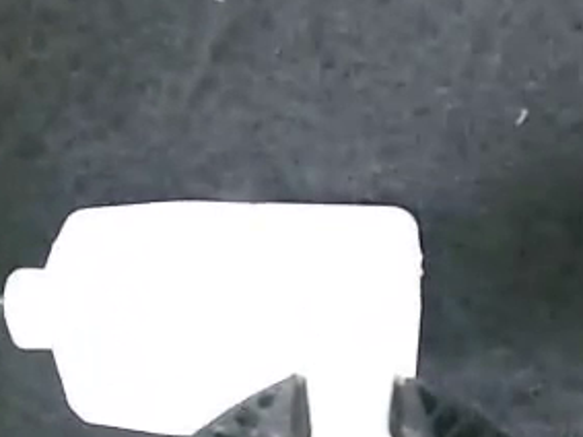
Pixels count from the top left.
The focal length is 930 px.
Input: Is the spot at (553,322) less than 7 centimetres out from the lens?
A: No
B: Yes
Output: A
Input: How far apart are the spot at (211,42) and the spot at (83,390) in real space, point to point?
A: 5 centimetres
B: 3 centimetres
Output: A
Input: What is the depth value of the spot at (165,417)?
A: 21 centimetres
B: 14 centimetres
C: 31 centimetres
D: 9 centimetres
Output: B
Input: What's the z-distance of the spot at (83,390) from the camera?
A: 8 centimetres
B: 14 centimetres
Output: B
Input: Measure the straight-line distance from the spot at (40,122) to the spot at (165,417).
A: 13 centimetres
B: 4 centimetres
C: 3 centimetres
D: 8 centimetres
Output: B
Input: In this picture, how far from the camera is the spot at (211,42)?
A: 12 centimetres
B: 22 centimetres
Output: A
